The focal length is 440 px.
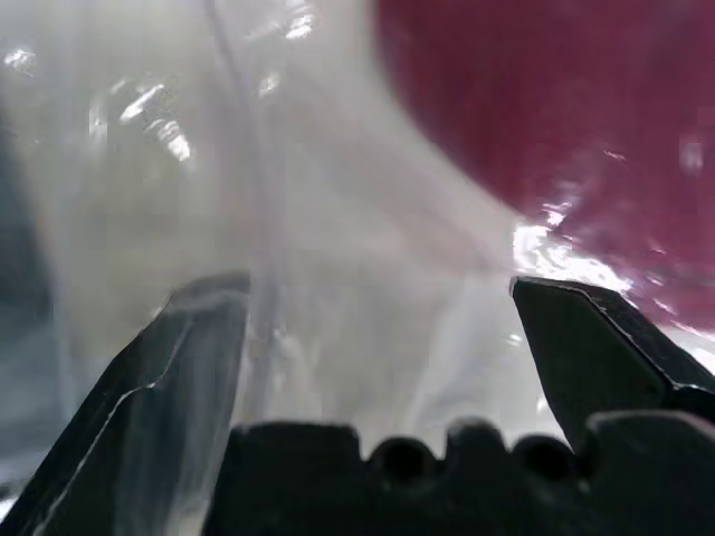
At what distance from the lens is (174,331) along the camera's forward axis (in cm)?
7.2

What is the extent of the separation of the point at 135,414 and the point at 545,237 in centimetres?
11.3

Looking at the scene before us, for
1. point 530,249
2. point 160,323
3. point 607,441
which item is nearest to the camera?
point 607,441

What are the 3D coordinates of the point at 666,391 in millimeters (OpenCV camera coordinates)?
(44, 17, 61)

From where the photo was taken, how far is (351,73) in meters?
0.115

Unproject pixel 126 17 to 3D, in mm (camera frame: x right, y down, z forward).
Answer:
(-54, -60, 104)

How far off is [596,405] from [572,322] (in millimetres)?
15

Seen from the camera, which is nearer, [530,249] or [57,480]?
[57,480]

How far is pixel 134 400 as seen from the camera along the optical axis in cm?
6.3

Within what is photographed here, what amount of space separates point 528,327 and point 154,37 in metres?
0.113

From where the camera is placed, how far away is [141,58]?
4.22 inches

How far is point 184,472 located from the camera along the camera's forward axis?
0.068m

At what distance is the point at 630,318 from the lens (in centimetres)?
7.3

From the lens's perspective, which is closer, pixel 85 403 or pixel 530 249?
pixel 85 403

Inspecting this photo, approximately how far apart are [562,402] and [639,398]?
2.0cm

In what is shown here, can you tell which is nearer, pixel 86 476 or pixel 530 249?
pixel 86 476

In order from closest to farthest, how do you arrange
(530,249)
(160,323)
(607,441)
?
(607,441), (160,323), (530,249)

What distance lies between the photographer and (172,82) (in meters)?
0.109

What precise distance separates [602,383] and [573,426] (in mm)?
11

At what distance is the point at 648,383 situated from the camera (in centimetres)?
6.4

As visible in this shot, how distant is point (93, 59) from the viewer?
10.5 cm

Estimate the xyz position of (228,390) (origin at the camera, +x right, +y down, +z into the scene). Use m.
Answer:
(-0.024, 0.024, 0.084)
